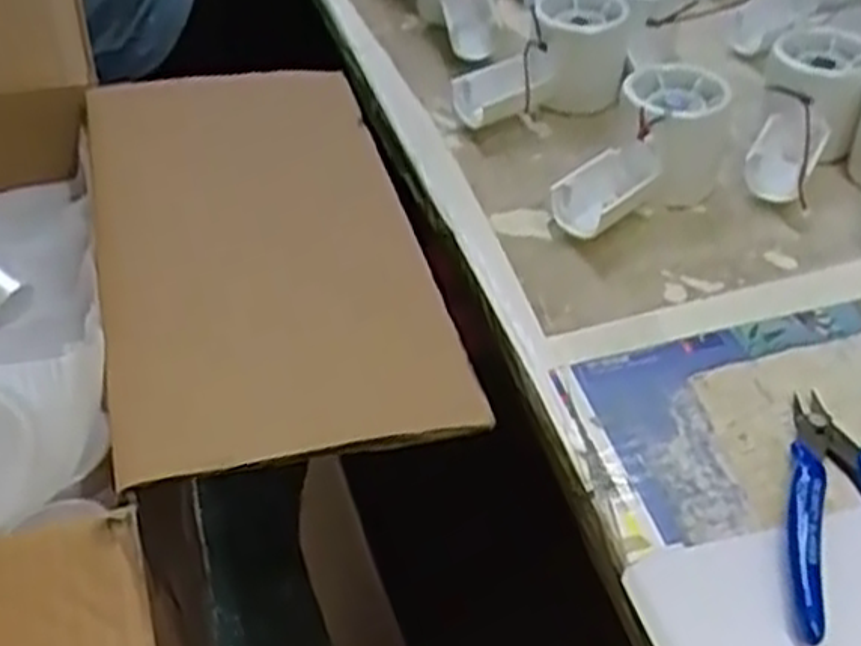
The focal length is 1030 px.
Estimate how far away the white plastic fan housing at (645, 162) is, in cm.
54.9
